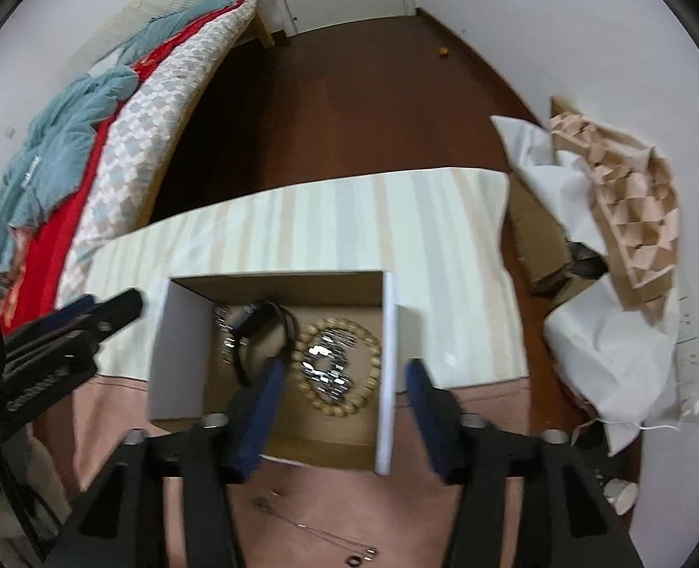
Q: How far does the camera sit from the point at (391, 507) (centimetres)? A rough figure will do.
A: 18 cm
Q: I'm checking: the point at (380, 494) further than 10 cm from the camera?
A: yes
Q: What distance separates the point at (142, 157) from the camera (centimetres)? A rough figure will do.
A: 43 cm
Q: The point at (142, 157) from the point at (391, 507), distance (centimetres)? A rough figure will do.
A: 68 cm
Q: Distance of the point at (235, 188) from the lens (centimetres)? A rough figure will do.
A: 93 cm
